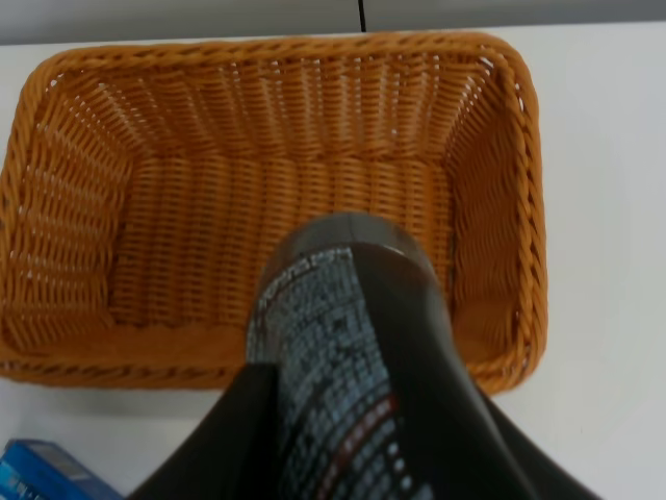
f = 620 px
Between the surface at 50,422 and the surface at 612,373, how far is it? Around 35.1 centimetres, point to point.
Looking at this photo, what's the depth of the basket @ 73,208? I'd say 39.2 centimetres.
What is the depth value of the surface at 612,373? Approximately 37.8 centimetres.
